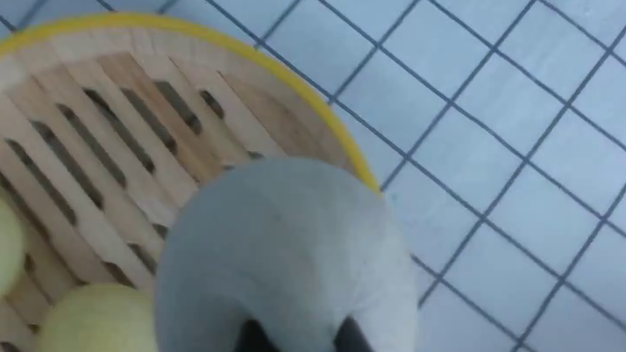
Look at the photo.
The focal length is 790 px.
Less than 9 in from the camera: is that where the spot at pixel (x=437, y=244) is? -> No.
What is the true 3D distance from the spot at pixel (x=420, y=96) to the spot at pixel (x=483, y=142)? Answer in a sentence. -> The distance is about 1.6 in.
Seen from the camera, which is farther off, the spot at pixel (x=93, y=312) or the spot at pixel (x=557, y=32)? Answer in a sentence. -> It would be the spot at pixel (x=557, y=32).
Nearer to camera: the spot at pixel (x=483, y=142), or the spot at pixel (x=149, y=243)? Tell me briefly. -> The spot at pixel (x=149, y=243).
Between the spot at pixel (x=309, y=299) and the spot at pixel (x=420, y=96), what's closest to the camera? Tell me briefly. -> The spot at pixel (x=309, y=299).
